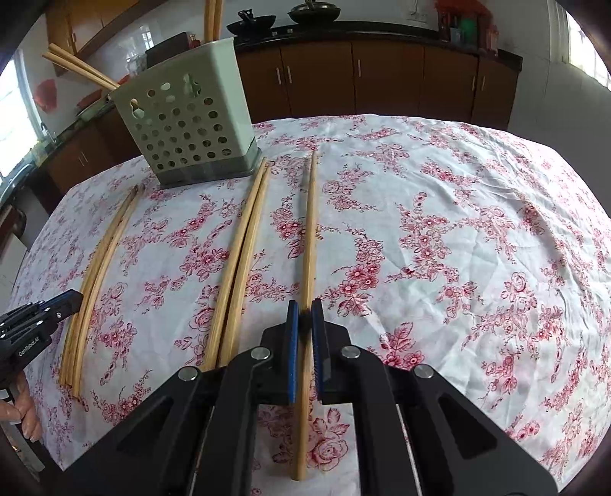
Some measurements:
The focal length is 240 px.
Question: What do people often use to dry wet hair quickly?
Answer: A hair dryer

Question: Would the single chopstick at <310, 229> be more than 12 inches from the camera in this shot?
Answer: No.

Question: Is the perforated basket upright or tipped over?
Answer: The perforated basket is standing upright.

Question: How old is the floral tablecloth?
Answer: The photo can't show how old the tablecloth is.

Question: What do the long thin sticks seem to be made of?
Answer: Wood or bamboo

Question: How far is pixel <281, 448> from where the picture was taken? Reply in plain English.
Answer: Its depth is about 3.4 inches.

